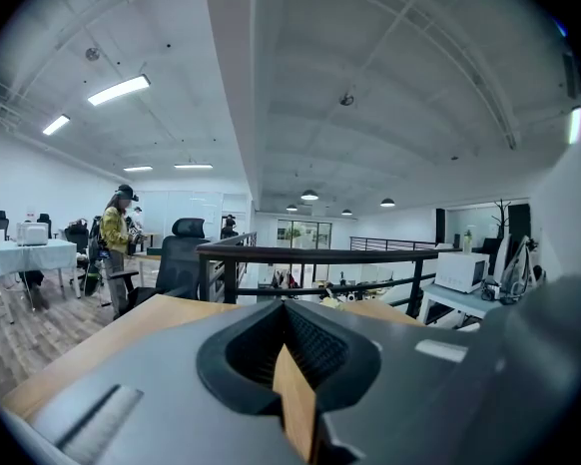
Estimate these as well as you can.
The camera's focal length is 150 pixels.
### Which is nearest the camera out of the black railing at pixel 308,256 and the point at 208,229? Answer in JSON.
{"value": "black railing at pixel 308,256"}

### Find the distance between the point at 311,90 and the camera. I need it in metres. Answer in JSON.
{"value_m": 2.042}

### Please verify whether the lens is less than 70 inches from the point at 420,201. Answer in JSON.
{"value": false}

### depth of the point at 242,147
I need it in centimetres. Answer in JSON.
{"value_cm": 168.8}

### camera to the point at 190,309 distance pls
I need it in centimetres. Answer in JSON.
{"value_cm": 52.5}

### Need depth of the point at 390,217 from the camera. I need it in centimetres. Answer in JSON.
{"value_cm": 574.2}

